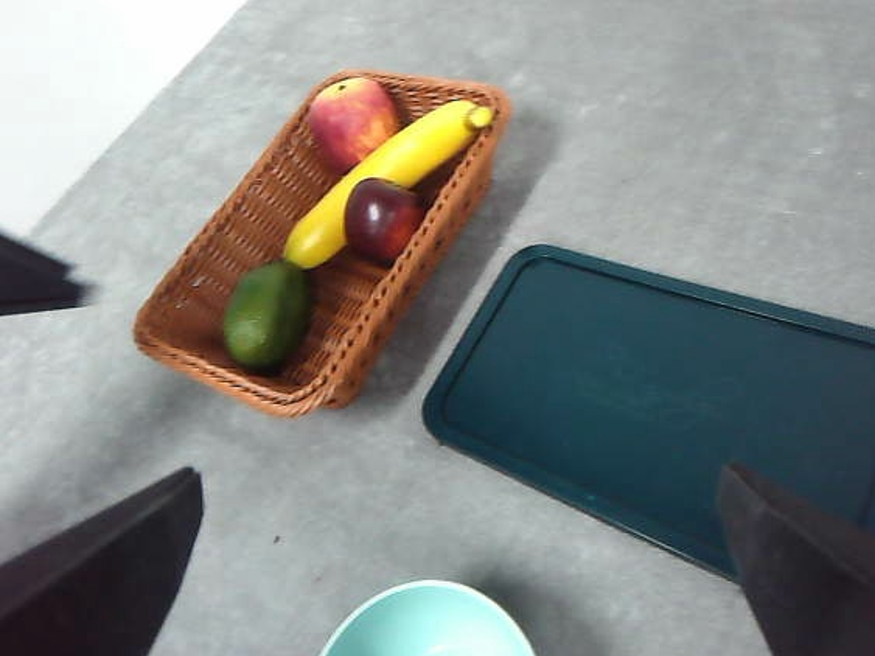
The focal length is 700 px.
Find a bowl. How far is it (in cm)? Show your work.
Location: (425, 642)
Opposite edges: (331, 637), (524, 637)
Apparent size = 524 - 331 = 193 px
True size ~ 9.5 cm
Distance from the camera = focal length * true size / apparent size = 700 * 9.5 / 193 = 34.5 cm
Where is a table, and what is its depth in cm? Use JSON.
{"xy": [695, 134], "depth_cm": 52.4}
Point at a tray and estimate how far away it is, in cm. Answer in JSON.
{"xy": [683, 401], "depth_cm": 41.3}
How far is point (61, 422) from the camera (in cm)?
57.5
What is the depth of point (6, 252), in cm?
34.1
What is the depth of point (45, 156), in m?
0.744
